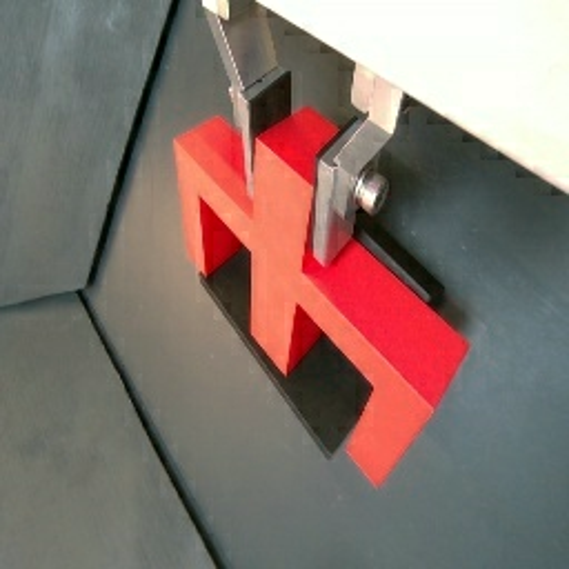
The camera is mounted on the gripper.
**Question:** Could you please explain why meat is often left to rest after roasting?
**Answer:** Resting lets the juices settle back through the meat, so it stays moist when sliced.

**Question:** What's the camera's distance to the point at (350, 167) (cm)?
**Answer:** about 10.7 cm

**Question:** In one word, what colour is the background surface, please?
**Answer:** Grey

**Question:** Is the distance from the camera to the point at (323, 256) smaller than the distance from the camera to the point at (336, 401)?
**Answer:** yes

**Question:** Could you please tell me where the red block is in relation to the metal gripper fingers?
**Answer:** Between the gripper fingers

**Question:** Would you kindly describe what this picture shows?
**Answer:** A robot gripper with metal fingers is positioned around a red, angular block above a flat black piece, against a dark grey surface.

